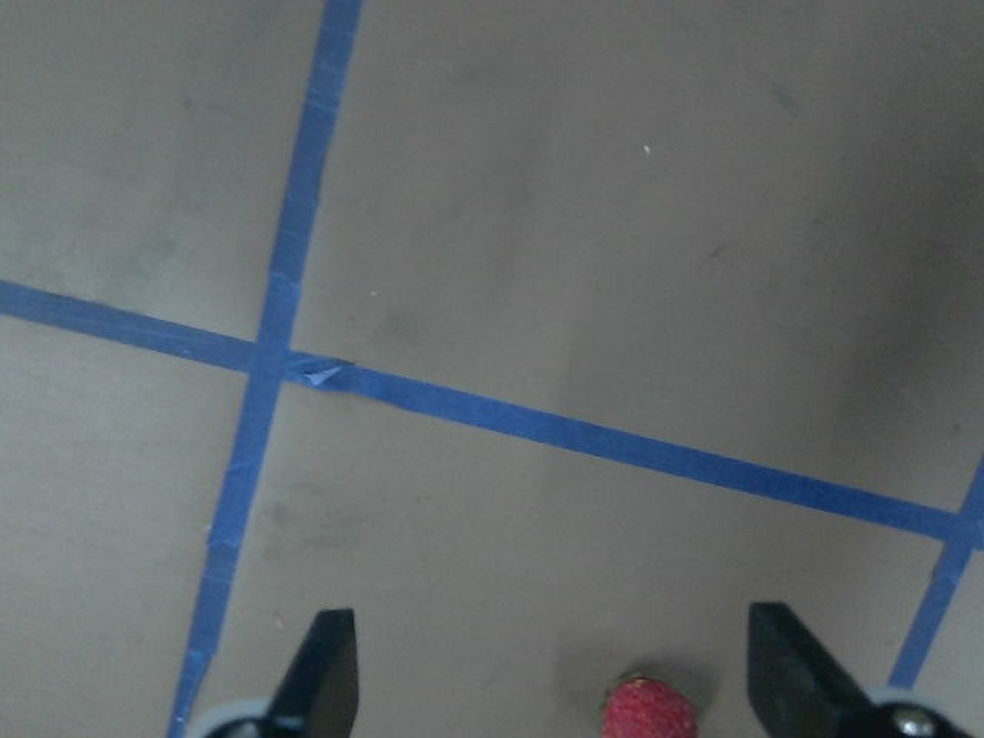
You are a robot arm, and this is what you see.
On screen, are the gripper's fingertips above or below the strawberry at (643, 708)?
Above.
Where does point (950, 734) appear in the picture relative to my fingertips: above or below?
Below.
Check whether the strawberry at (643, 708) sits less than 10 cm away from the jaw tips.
Yes.
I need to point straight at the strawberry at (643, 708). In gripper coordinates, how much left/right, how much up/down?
Right by 3.4 cm, down by 5.4 cm.
